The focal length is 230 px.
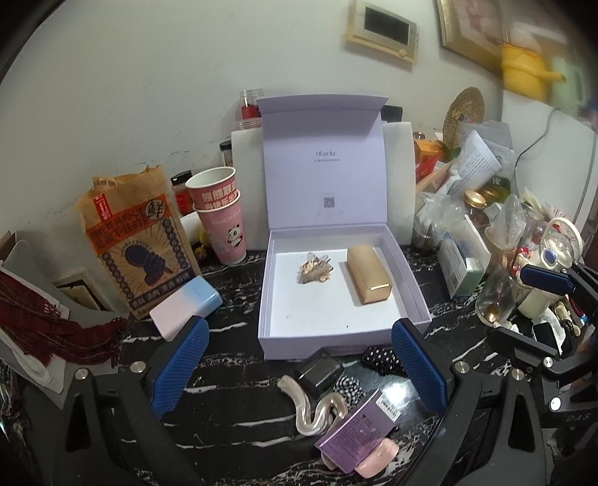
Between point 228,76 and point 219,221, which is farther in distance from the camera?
point 228,76

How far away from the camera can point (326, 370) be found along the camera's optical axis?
24.1 centimetres

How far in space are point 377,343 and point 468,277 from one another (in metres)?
0.190

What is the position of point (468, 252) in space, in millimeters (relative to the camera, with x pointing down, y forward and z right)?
(-1, 318, 295)

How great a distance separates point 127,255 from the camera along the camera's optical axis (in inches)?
11.07

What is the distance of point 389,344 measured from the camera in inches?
10.83

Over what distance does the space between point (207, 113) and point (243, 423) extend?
63.2cm

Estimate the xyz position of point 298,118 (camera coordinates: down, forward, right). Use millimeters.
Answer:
(-243, 365, 1)

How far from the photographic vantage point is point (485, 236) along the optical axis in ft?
1.147

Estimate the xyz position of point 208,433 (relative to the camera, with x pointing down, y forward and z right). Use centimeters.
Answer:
(22.6, 20.4, -11.2)

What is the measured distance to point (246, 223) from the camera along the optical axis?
0.440 m

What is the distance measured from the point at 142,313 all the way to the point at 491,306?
0.597m

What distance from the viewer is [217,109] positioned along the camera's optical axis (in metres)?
0.466

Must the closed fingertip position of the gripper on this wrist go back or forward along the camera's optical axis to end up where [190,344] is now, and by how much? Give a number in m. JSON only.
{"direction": "back", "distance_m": 0.041}

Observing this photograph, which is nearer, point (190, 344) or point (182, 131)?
point (190, 344)

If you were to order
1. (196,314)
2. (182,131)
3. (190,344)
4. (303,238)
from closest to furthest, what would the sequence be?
(190,344)
(196,314)
(303,238)
(182,131)

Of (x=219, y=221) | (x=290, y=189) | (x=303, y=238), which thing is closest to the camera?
(x=219, y=221)

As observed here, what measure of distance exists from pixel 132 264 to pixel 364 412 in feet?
1.222

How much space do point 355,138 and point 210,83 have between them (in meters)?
0.386

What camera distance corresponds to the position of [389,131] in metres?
0.360

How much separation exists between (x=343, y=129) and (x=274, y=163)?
5.57 inches

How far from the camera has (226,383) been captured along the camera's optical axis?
26.3 cm

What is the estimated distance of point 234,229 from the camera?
39.4 cm

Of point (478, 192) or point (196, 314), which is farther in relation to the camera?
point (478, 192)

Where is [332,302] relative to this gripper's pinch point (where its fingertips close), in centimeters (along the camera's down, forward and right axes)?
(4.4, 22.5, 5.6)

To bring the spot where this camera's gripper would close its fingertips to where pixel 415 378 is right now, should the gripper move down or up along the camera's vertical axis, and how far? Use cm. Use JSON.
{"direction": "down", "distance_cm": 1.7}

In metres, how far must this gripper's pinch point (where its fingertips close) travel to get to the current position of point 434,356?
0.080
